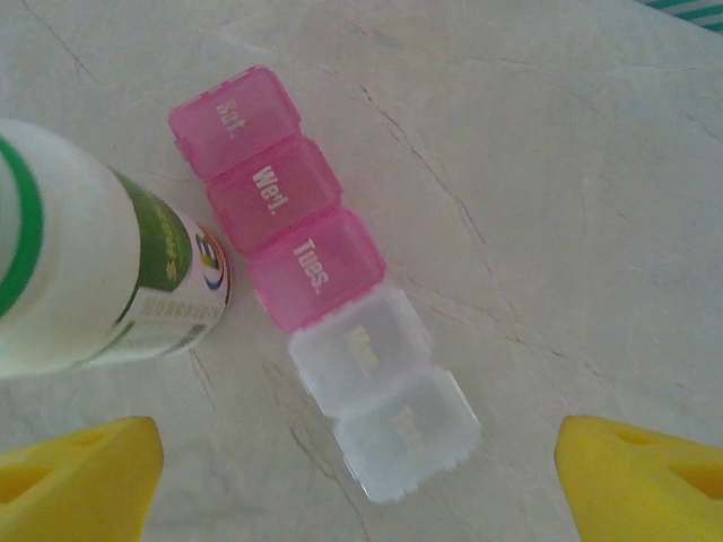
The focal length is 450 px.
To grasp the pill box at pixel (246, 113), the jaws have to slide left.
Along the gripper's own axes, the white bottle is offset from the fingertips by 4.9 cm to the left, 3.4 cm up and 0.9 cm forward.
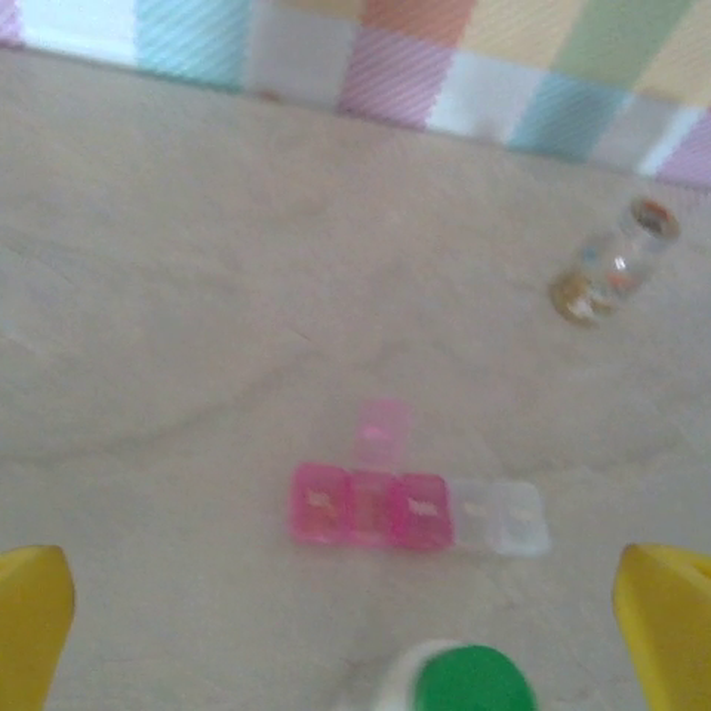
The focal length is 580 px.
To grasp the green cap, the jaws have to slide right.
